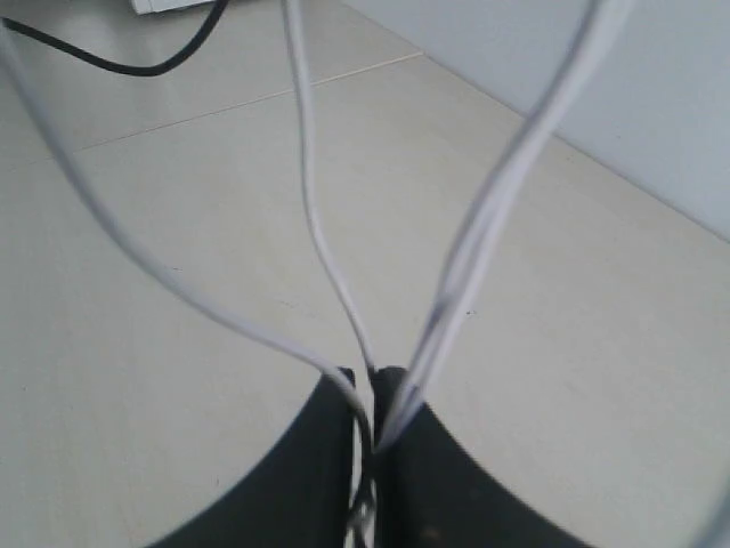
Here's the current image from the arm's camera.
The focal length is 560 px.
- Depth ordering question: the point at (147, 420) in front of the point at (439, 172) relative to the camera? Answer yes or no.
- yes
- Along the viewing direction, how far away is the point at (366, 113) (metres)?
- 0.734 m
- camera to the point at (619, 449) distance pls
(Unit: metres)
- 0.363 m
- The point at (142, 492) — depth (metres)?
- 0.355 m
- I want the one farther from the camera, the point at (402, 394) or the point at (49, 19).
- the point at (49, 19)
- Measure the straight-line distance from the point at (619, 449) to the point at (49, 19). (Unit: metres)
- 1.133 m
